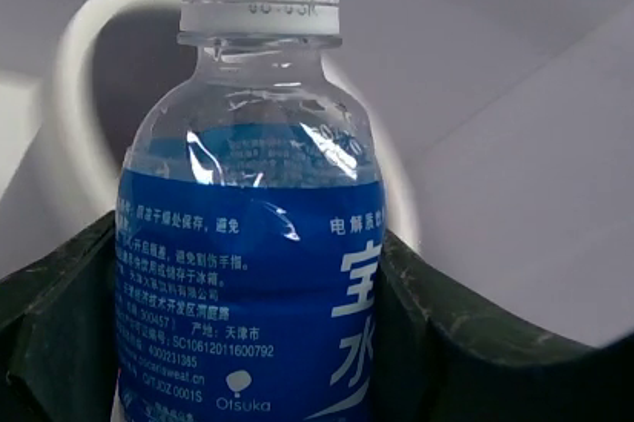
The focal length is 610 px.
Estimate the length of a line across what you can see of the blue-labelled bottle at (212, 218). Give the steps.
Real size ≈ 4.8 cm
Edge pixels: (117, 218), (384, 218)
Apparent size = 384 - 117 = 267 px
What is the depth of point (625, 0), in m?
0.789
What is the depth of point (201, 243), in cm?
9.6
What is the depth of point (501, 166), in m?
0.880
